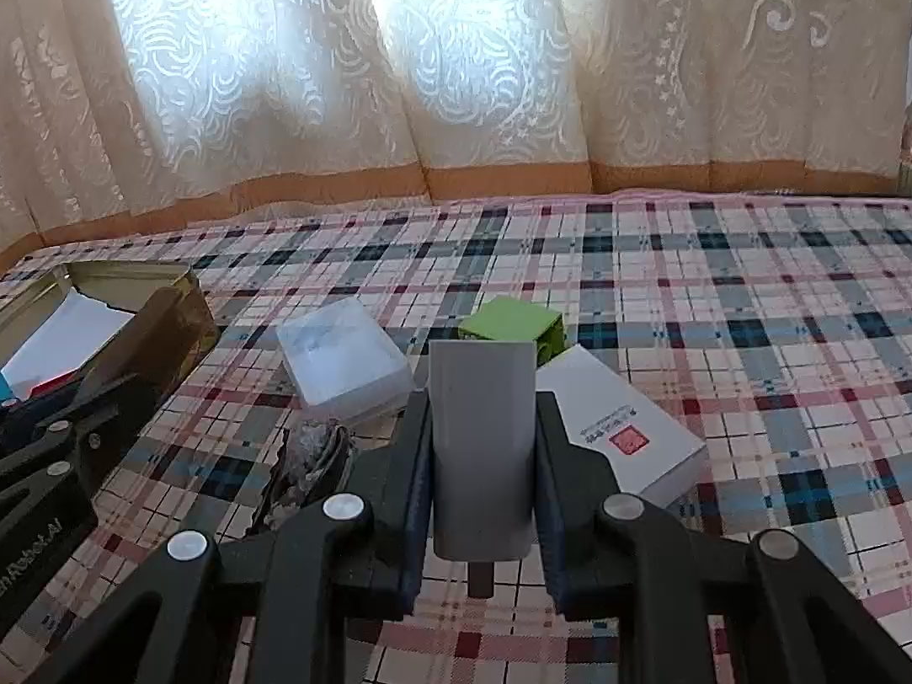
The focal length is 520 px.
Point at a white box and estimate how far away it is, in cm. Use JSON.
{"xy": [342, 360], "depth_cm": 23.7}
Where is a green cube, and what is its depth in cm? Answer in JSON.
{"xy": [505, 318], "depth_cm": 24.0}
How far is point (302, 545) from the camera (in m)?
0.069
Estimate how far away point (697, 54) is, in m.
0.354
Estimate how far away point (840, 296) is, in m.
0.261
